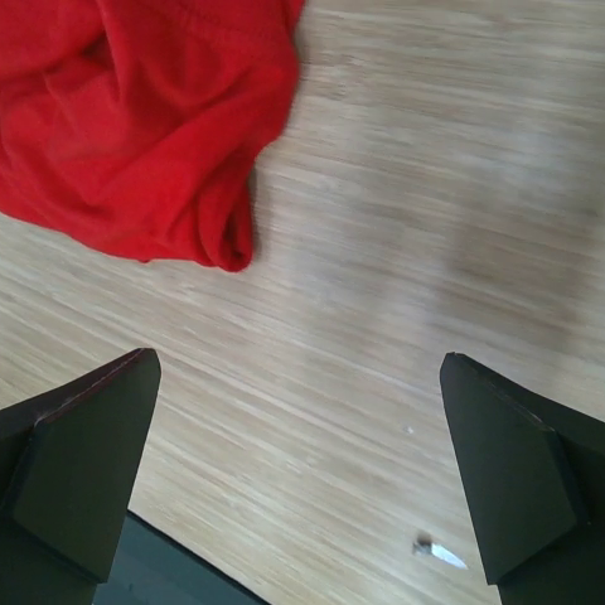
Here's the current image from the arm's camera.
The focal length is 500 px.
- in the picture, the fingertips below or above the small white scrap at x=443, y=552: above
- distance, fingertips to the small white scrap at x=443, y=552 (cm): 13.2
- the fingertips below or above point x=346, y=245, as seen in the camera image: below
